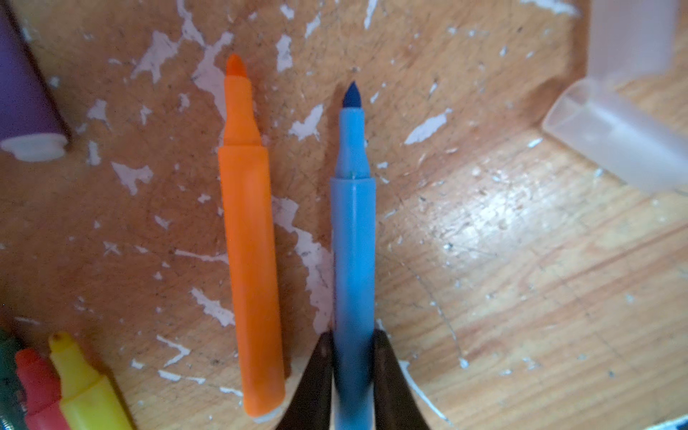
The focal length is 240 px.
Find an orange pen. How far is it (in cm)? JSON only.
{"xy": [250, 253], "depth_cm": 8.2}
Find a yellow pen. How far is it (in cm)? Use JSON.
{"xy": [87, 391], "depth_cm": 10.6}
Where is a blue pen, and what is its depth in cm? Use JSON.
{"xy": [354, 242], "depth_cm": 7.7}
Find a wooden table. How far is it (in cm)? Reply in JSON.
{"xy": [521, 297], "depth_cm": 8.8}
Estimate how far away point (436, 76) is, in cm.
7.8
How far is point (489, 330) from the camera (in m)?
0.092
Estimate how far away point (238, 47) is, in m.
0.082
